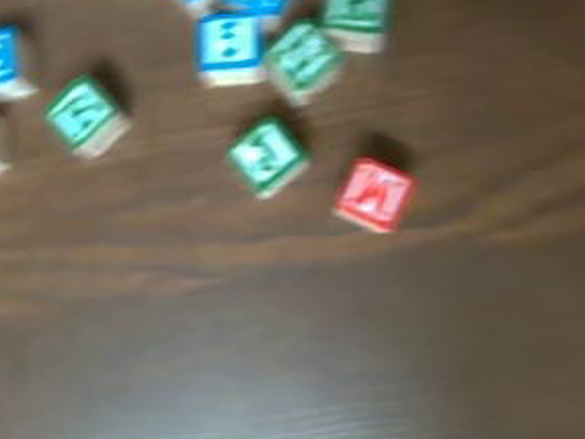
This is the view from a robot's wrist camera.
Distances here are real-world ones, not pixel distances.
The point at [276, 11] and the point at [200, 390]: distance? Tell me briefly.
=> approx 0.212m
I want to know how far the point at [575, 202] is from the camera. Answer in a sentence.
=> I'd say 0.375m.
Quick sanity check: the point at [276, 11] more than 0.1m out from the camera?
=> yes
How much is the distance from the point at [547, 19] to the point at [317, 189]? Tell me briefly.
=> About 0.153m apart.
